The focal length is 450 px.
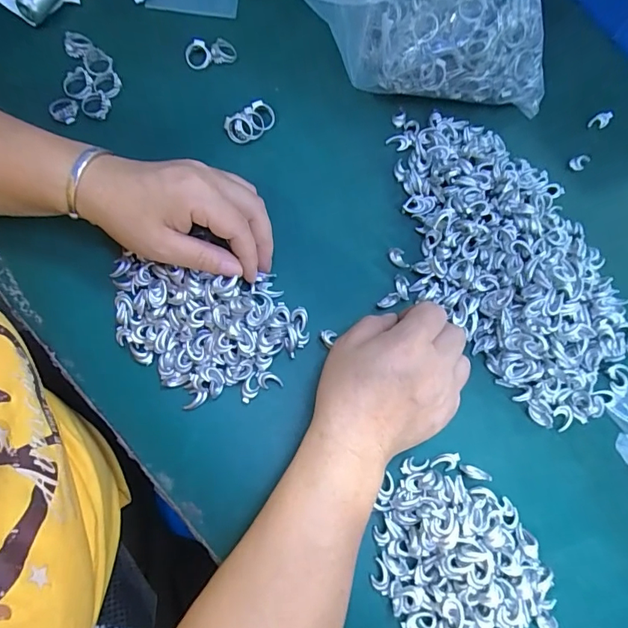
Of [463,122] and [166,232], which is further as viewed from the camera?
[463,122]

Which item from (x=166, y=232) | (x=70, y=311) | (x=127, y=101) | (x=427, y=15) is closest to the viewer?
(x=166, y=232)

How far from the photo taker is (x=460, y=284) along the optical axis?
35.2cm

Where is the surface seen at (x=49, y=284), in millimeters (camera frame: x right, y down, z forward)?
(-198, -22, 335)

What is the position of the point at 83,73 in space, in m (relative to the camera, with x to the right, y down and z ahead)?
(-0.200, -0.208, 0.394)

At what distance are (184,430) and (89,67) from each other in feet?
1.084

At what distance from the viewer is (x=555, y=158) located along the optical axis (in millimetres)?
403

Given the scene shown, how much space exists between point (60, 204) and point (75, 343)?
97 mm

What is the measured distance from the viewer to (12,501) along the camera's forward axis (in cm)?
21.1

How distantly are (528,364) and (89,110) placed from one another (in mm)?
414

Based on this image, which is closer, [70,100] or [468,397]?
[468,397]

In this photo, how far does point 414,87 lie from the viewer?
1.277 ft

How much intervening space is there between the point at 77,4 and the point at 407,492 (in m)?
0.531

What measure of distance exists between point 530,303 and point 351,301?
5.18 inches

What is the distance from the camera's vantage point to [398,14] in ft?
1.160

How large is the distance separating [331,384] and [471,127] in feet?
0.882

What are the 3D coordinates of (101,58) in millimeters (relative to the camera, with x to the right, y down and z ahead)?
(-188, -226, 403)

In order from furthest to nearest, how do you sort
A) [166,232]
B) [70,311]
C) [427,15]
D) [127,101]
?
[127,101]
[427,15]
[70,311]
[166,232]

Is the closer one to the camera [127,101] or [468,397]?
[468,397]

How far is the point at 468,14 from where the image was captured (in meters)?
0.356

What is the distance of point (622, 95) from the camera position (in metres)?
0.435

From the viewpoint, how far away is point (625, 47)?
0.440 m

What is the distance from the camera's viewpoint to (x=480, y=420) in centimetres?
33.2
